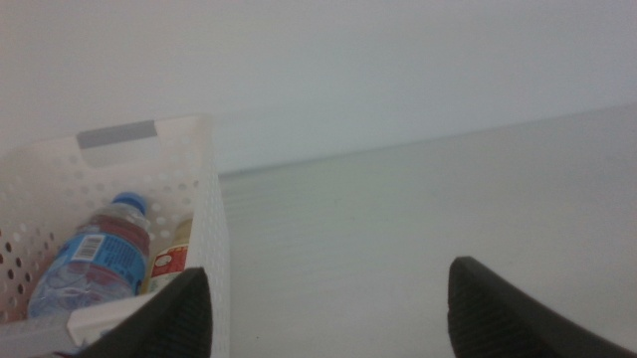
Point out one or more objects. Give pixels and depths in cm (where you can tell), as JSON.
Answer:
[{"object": "yellow-drink bottle", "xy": [171, 260], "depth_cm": 40.2}, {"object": "water bottle", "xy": [101, 261]}]

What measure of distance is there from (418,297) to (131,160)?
0.979 ft

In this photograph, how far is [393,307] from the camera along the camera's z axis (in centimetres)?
38.9

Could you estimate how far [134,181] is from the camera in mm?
449

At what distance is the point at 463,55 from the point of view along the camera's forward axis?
1.960ft

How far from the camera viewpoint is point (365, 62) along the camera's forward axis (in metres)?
0.59

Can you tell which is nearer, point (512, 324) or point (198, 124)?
point (512, 324)

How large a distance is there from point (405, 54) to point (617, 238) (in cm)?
32.1

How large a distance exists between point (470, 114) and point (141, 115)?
44.4cm

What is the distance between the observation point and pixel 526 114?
0.65 m

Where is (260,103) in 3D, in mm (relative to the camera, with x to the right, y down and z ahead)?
(-78, -100, 599)

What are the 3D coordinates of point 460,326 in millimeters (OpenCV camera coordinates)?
(34, 36, 110)

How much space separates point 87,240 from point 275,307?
0.553ft

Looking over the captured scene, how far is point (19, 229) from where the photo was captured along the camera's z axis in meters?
0.39

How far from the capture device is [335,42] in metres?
0.57

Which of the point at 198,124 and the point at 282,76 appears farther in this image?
the point at 282,76

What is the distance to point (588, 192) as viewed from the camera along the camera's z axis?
50.8 centimetres

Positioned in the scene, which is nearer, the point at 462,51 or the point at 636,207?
the point at 636,207
